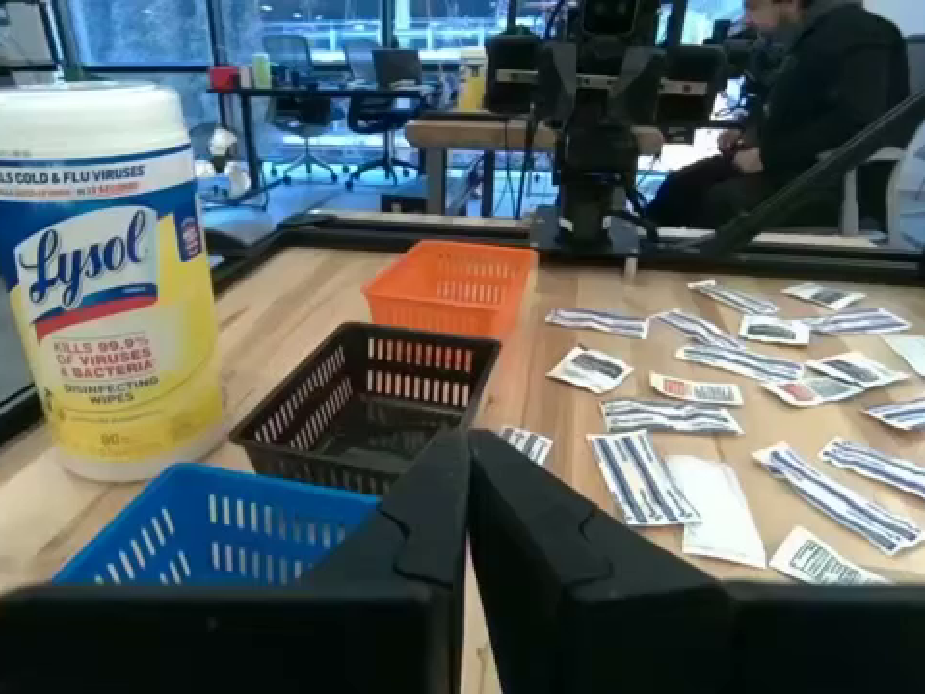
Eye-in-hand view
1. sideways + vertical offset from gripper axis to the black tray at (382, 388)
left by 3.2cm, then down by 12.4cm
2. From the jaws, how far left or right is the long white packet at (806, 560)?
right by 19.0cm
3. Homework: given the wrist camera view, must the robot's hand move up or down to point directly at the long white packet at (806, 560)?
down
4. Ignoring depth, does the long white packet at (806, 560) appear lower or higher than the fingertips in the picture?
lower
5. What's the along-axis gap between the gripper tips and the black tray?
about 32.3cm
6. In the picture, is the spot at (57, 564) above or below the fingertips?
below
